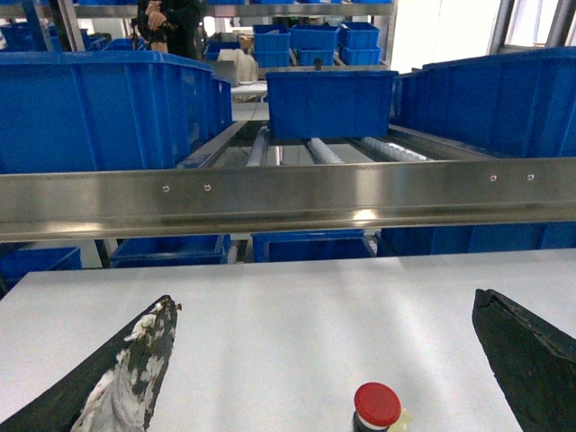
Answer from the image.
Relative to the jaws, the side-to-side position of the red button at (377, 406) is 5.9 centimeters right.
Per the wrist feed, pointing the jaws at the red button at (377, 406) needs a move down.
Only counting the approach direction, the red button at (377, 406) is forward of the fingertip plane by 10.0 centimeters.
